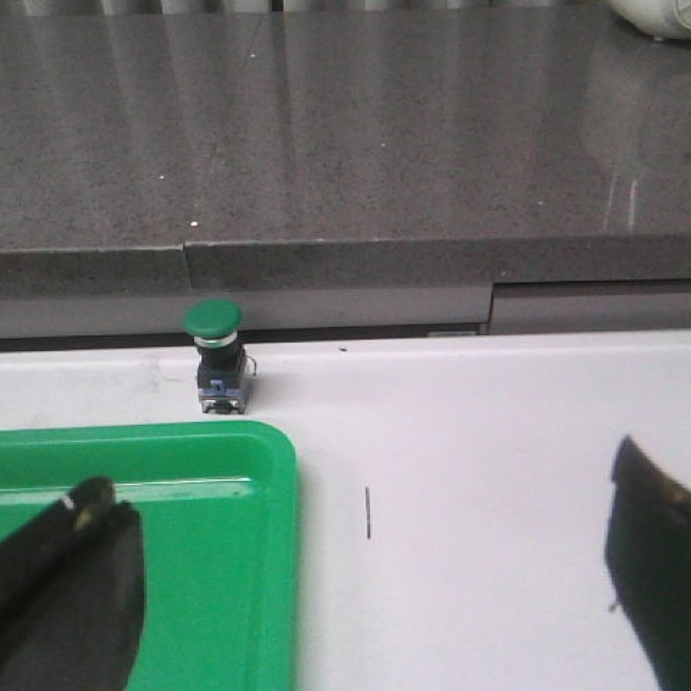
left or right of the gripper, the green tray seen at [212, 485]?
Left!
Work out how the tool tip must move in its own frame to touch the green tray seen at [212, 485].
3.7 inches to the left / 7.0 inches down / 11.3 inches forward
